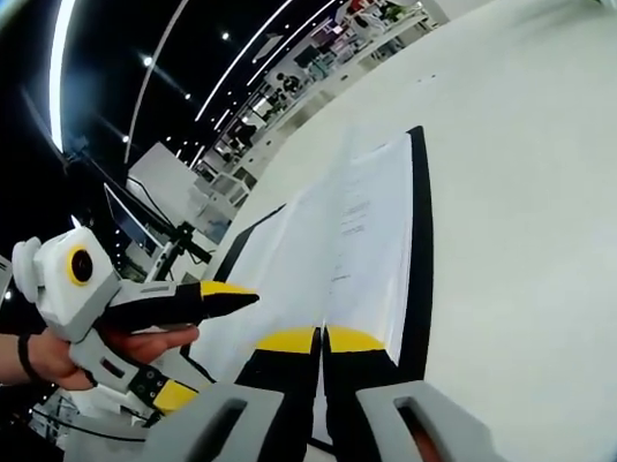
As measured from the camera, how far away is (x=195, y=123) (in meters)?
4.950

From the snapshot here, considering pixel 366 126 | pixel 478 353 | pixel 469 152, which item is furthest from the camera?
pixel 366 126

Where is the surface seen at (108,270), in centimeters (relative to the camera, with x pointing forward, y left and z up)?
(15.0, 16.5, -3.4)

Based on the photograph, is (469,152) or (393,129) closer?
(469,152)

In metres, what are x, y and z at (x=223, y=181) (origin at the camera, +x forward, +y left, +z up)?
(3.287, 1.220, 0.699)

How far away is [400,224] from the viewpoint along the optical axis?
175mm

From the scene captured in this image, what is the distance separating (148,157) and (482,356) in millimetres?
5400

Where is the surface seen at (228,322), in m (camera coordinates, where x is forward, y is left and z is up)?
(0.300, 0.107, -0.123)

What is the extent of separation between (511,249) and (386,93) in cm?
46.2

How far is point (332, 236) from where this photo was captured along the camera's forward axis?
0.788 feet

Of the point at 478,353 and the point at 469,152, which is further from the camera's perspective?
the point at 469,152

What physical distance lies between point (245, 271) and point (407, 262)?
0.943 feet

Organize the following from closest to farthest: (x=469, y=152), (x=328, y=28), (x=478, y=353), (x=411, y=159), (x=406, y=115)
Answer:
(x=478, y=353) < (x=469, y=152) < (x=411, y=159) < (x=406, y=115) < (x=328, y=28)

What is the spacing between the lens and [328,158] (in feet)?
1.437

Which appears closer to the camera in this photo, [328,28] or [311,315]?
[311,315]

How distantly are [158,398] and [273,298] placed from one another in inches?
6.48

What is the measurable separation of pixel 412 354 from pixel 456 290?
0.042 meters

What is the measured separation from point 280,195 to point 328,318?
38.7cm

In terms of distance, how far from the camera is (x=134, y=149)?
12.348 ft

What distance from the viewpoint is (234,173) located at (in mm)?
3263

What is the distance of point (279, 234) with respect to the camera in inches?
14.10

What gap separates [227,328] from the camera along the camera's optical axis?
290mm

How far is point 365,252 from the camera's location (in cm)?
18.5
